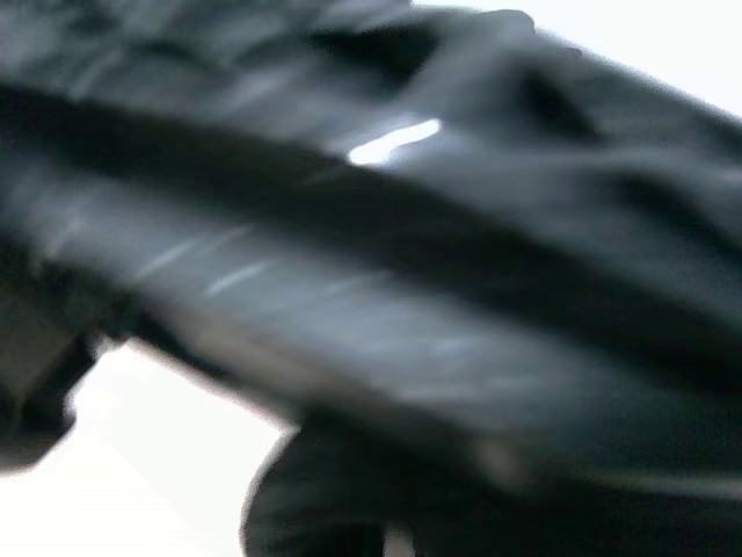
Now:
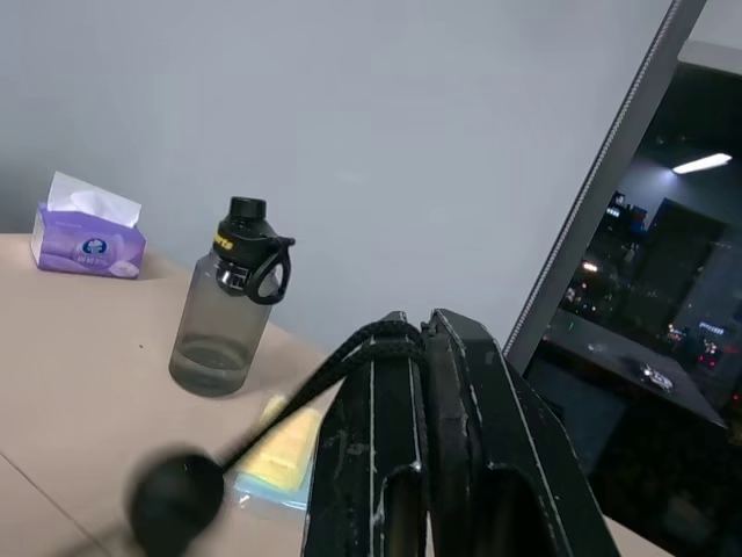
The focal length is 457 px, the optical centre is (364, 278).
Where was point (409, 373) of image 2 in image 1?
on the gripper
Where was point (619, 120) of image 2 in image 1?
out of view
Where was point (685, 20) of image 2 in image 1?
out of view
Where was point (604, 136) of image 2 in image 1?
out of view
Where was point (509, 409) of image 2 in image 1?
on the gripper
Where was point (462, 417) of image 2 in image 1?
on the gripper
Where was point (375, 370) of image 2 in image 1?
on the gripper
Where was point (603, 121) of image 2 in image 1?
out of view
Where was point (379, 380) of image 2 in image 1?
on the gripper
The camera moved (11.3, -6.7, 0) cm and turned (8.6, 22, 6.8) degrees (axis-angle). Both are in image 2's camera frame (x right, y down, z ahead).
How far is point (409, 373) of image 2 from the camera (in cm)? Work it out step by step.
Same point in image 1: it moves with the camera, so can't triangulate
Depth ≈ 7.3 cm
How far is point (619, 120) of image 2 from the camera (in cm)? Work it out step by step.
Same point in image 1: out of view, so can't triangulate
Depth ≈ 69.2 cm
